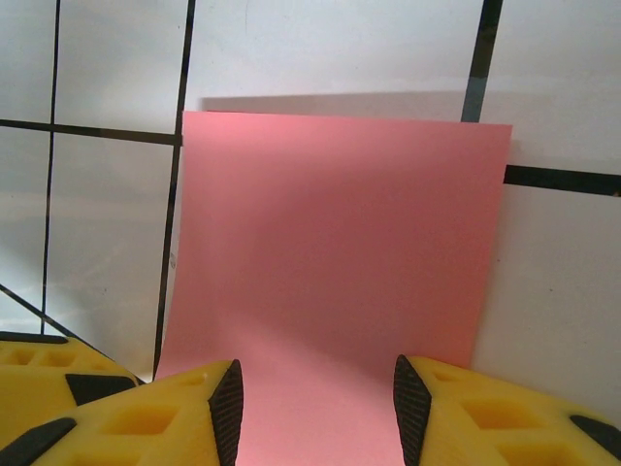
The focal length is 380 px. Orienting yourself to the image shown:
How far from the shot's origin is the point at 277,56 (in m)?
0.113

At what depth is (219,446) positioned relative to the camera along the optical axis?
75 millimetres

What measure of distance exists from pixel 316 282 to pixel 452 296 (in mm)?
37

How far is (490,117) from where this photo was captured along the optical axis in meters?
0.082

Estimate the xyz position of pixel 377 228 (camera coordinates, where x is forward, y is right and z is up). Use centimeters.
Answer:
(9.6, 1.7, 0.2)

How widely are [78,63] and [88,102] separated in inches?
0.83

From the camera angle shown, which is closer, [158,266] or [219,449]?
[219,449]

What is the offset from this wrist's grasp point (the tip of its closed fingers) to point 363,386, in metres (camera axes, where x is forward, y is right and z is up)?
(0.009, 0.012, -0.005)

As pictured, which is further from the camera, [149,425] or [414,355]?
[414,355]

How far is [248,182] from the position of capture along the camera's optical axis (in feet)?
0.387

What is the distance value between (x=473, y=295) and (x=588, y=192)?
30mm

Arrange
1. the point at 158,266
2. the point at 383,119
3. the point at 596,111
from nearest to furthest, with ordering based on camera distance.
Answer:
the point at 596,111, the point at 383,119, the point at 158,266

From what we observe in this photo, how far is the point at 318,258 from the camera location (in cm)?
10.6

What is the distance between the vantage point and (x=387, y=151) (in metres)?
0.093

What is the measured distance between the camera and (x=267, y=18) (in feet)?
0.374

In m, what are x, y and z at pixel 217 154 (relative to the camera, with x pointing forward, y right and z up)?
(0.124, -0.030, 0.027)

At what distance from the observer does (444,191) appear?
86mm

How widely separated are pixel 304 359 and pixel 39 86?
0.200m

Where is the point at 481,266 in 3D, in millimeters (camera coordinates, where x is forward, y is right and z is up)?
(83, 38, -6)

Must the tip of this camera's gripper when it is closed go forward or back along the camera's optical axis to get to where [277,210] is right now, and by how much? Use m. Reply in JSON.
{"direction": "forward", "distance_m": 0.020}

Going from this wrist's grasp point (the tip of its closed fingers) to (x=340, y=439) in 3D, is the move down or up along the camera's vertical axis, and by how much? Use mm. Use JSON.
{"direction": "down", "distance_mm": 22}

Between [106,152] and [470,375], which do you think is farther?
[106,152]

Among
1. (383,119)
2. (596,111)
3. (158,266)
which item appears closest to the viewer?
(596,111)

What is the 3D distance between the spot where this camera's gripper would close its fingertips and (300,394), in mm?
24

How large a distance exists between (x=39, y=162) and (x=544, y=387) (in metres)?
0.239

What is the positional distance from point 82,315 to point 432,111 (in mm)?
179

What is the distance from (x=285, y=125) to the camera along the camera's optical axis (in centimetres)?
10.9
